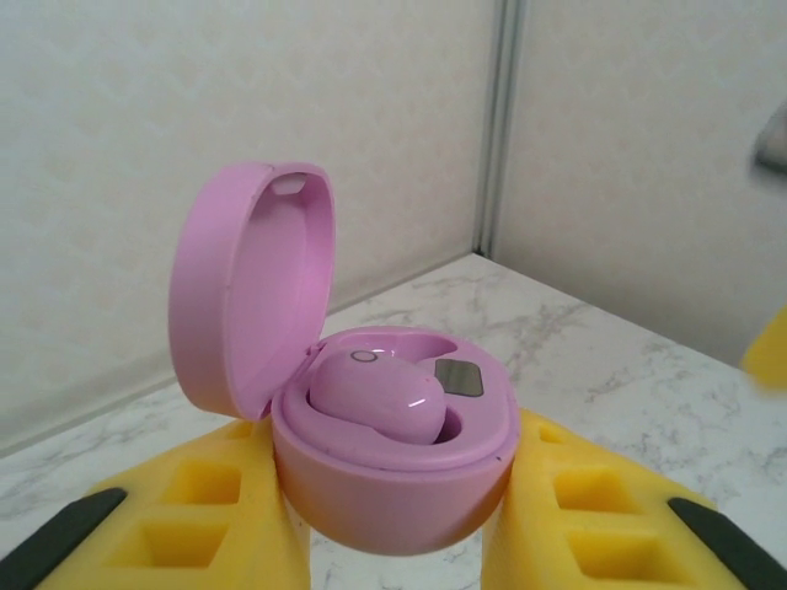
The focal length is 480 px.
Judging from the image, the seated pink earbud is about 21mm long.
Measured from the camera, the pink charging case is 85mm away.
